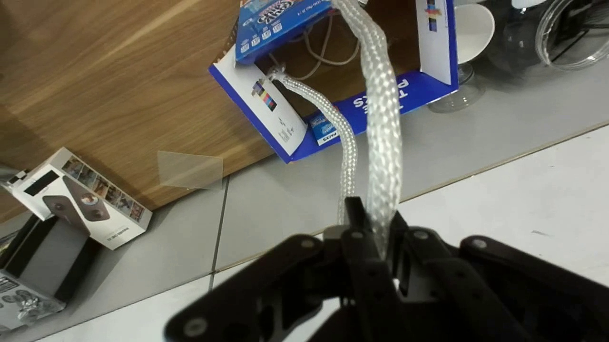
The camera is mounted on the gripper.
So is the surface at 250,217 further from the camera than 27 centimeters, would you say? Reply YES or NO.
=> YES
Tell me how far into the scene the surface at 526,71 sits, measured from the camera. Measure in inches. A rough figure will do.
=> 23 inches
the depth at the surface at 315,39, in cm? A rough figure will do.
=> 60 centimeters
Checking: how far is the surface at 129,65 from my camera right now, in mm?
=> 611 millimeters
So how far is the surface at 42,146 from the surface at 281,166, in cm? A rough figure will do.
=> 48 centimeters
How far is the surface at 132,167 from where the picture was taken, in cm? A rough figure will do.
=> 74 centimeters
